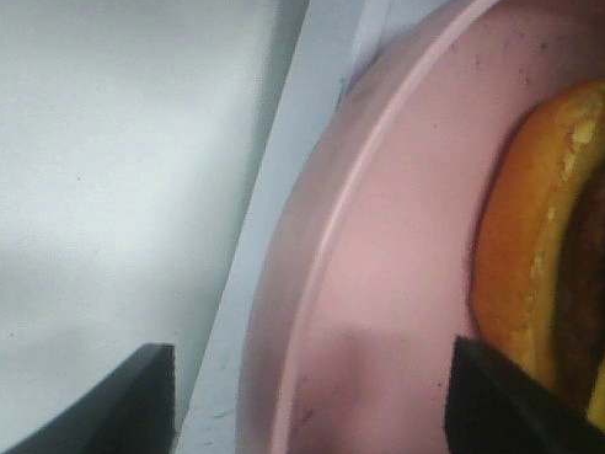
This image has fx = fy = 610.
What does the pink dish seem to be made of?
It seems to be made of smooth plastic.
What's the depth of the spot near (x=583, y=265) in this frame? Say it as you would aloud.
Nineteen centimetres
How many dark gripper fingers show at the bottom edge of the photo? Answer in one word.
Two
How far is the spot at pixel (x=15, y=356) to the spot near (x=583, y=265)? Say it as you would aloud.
Seventeen centimetres
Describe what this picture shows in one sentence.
A close-up view shows part of a round pink dish on a pale surface, with an orange-brown and yellow item in it and dark, blurry gripper tips at the bottom.
